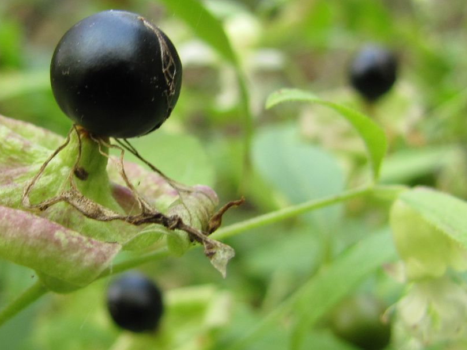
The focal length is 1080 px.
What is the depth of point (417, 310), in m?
0.085
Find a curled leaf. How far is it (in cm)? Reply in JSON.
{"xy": [60, 197], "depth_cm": 6.5}
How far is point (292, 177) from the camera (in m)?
0.118
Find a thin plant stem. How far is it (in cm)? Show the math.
Position in the image: (269, 219)
Opposite edges: (109, 272), (405, 187)
Size in pixels = √((405 − 109)² + (272 − 187)²) = 308 px
Actual size ≈ 2.1 cm
Depth = focal length × actual size / size in pixels = 1080 × 2.1 / 308 = 7.4 cm
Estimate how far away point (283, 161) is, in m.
0.121
